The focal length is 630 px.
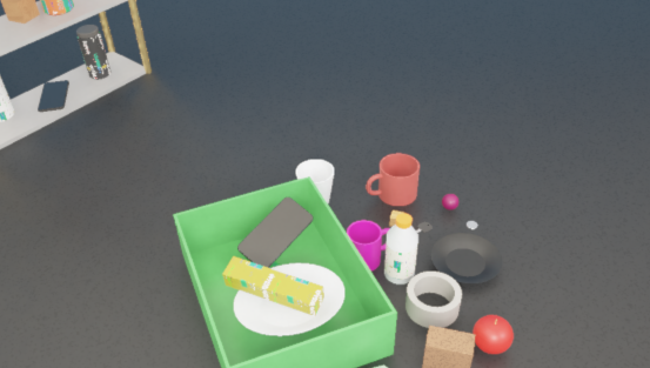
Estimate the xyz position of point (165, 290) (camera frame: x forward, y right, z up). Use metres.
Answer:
(1.271, -0.328, -0.220)

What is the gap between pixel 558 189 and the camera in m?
1.488

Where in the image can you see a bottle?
[401, 251]

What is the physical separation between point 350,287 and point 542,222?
46.0cm

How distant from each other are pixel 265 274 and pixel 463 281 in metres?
0.398

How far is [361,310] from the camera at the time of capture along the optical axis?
1.222 metres

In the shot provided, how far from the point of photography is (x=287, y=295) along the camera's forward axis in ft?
3.663

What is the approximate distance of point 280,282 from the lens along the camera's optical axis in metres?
1.136

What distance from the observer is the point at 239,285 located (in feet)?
3.804

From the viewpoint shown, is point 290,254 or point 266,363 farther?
point 290,254

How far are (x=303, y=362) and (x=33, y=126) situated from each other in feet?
3.680

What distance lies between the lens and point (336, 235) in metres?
1.265

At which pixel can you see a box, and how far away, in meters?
(448,352), 1.072 meters

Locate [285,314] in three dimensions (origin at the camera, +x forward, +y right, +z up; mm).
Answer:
(1146, -73, -239)

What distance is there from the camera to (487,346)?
1116 mm

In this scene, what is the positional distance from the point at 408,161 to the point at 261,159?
376 mm

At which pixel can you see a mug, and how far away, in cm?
(367, 235), 132.6 cm

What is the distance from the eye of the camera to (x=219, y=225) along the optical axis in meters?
1.329
